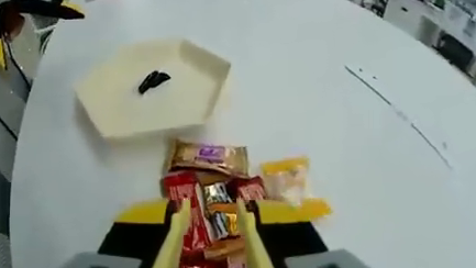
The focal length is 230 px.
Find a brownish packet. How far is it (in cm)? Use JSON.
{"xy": [186, 155], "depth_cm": 22.4}
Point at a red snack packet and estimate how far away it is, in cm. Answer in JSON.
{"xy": [180, 185], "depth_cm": 20.5}
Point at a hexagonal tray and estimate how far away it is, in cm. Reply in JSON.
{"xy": [183, 102], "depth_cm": 30.2}
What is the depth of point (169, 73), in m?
0.352
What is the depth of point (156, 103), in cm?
29.8
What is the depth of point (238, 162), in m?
0.225
